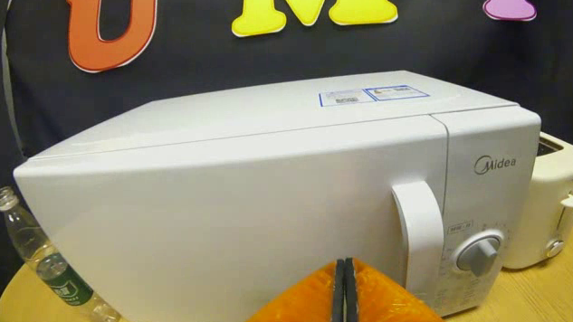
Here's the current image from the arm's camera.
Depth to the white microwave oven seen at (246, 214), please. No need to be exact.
15 cm
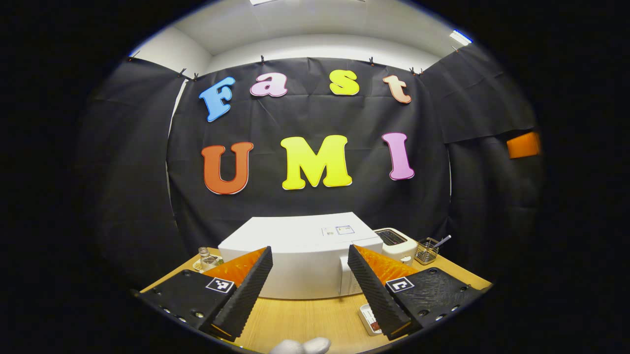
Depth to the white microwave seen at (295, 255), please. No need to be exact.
29 cm
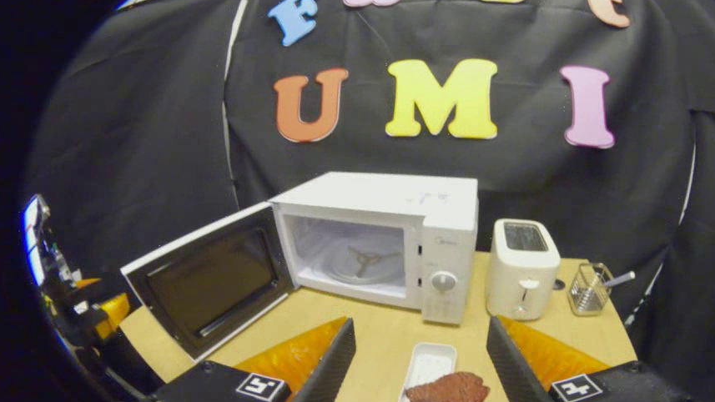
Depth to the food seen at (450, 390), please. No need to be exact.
24 cm
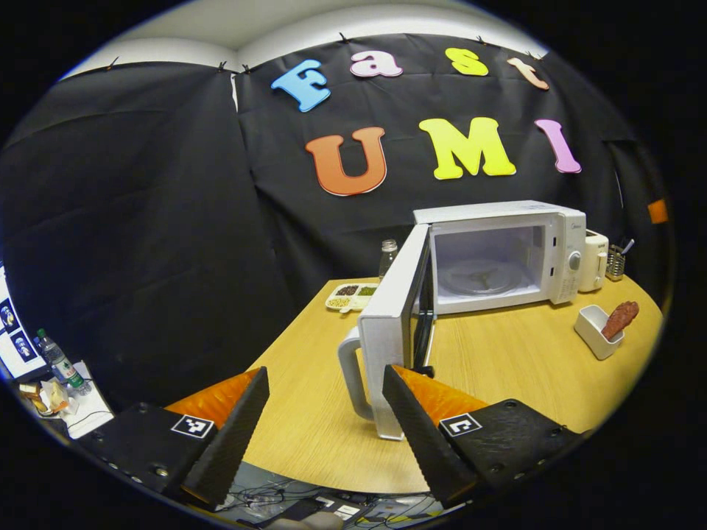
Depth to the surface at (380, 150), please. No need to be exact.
78 cm
